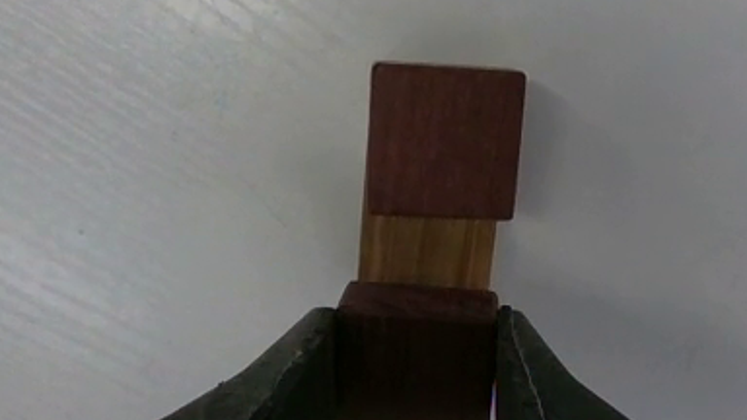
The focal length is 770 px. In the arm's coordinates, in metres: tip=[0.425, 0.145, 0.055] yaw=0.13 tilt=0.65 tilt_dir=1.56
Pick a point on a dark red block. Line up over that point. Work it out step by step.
Dark red block: at (417, 347)
Spot straight below the gripper: (415, 327)
Offset right in the picture ≈ 0.000 m
Offset up in the picture ≈ 0.000 m
Picture right, in the arm's axes = (cos(yaw), sin(yaw)) = (cos(0.13), sin(0.13)) = (0.992, 0.130)
Picture up, in the arm's axes = (-sin(yaw), cos(yaw)) = (-0.130, 0.992)
Move = offset right × picture right + offset up × picture up = 0.000 × (0.992, 0.130) + 0.000 × (-0.130, 0.992) = (0.000, 0.000) m
New position = tip + move = (0.425, 0.145) + (0.000, 0.000) = (0.425, 0.145) m
Distance to move = √(0.000² + 0.000²) = 0.000 m
Lined up to begin with (within 0.02 m)? 0.000 < 0.02, so yes
